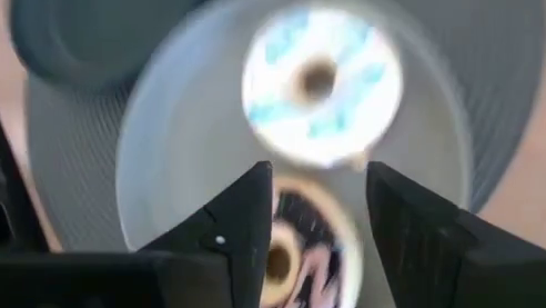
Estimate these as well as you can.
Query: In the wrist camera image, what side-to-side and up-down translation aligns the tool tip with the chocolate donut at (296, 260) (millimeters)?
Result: 9 millimetres to the left, 61 millimetres down.
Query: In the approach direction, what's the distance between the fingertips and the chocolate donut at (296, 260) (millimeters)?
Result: About 35 millimetres.
